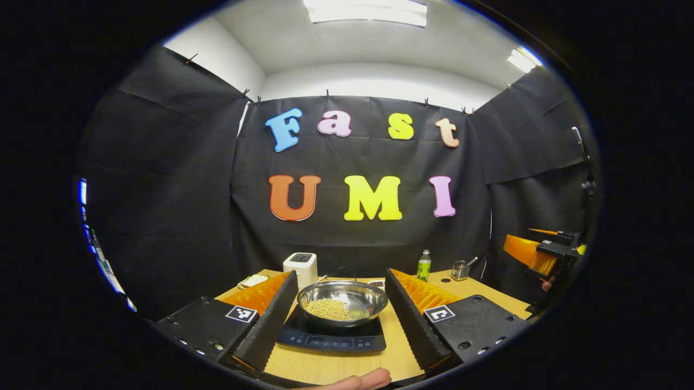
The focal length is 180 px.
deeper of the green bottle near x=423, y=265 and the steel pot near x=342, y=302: the green bottle
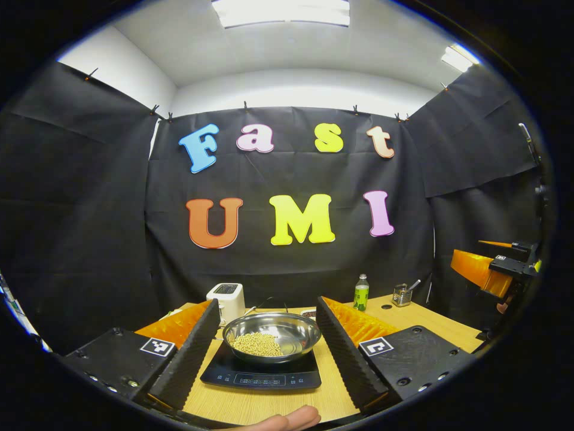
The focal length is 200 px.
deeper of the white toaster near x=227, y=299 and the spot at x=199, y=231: the spot at x=199, y=231
